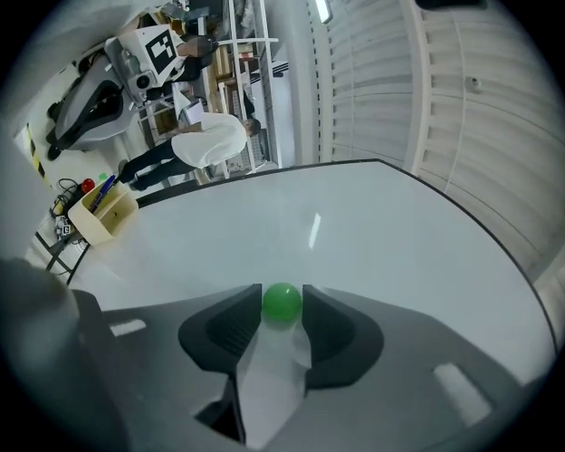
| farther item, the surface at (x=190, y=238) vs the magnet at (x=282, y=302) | surface at (x=190, y=238) |
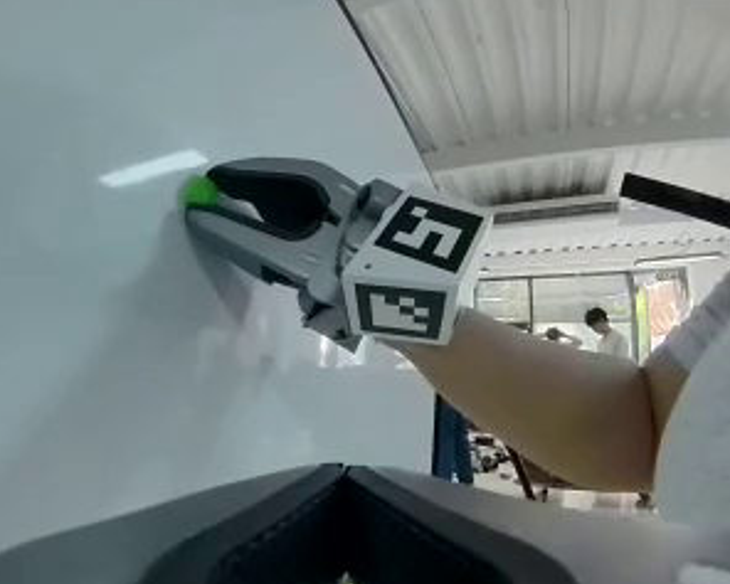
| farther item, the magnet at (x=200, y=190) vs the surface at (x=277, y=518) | magnet at (x=200, y=190) |
